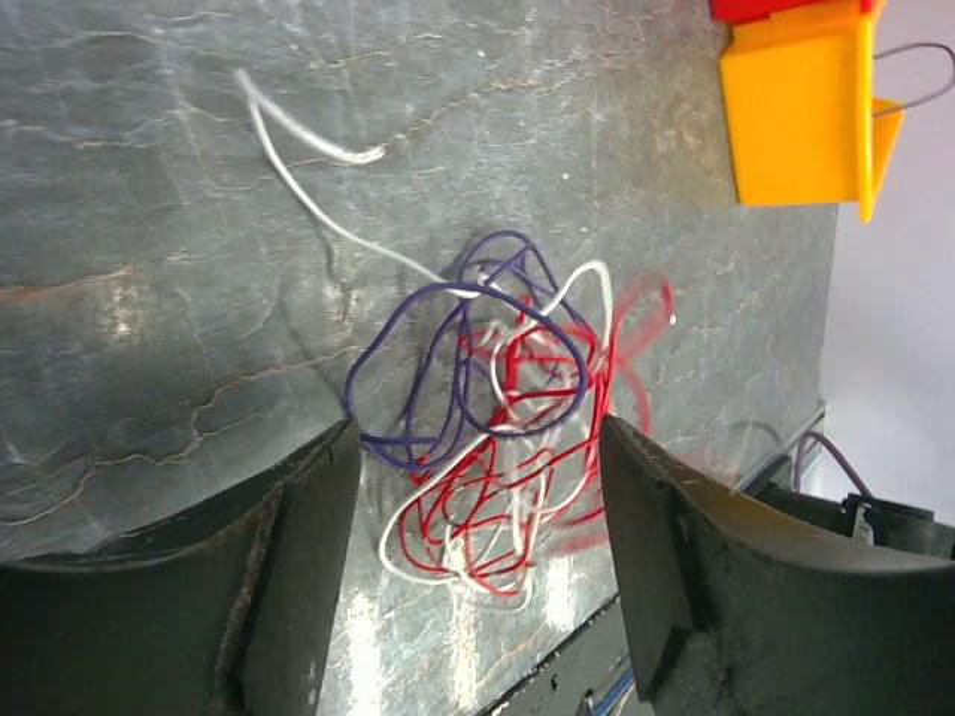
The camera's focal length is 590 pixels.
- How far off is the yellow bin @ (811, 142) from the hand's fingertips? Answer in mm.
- 309 millimeters.
